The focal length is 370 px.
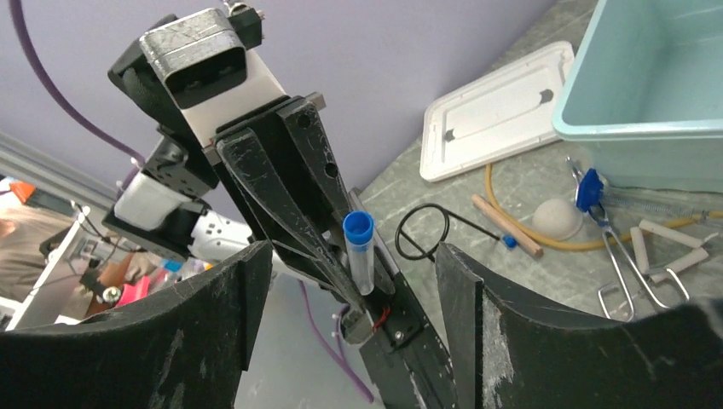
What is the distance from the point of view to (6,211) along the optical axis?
1.34m

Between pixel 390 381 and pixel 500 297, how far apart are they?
503 millimetres

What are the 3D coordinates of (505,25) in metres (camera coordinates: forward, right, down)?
(0.756, 0.282, -0.364)

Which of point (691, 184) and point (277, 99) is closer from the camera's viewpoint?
point (277, 99)

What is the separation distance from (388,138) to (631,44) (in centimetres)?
44.9

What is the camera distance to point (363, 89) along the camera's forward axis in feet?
2.39

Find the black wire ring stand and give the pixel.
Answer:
(400,239)

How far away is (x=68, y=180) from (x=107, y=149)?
82 millimetres

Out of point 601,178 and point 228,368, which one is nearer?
point 228,368

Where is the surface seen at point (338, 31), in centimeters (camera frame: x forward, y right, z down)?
(65.7, -5.2, -30.4)

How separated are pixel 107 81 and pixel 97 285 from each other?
3.369 ft

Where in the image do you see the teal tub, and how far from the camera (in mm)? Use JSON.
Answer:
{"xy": [631, 145], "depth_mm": 367}

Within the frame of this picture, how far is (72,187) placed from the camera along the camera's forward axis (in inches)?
24.73

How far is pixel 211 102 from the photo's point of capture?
0.21 metres

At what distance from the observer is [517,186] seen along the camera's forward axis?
0.57 meters

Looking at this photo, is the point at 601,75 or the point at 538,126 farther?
the point at 538,126

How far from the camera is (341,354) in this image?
616 mm

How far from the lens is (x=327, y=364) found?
62.3 centimetres

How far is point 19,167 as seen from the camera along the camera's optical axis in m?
0.59
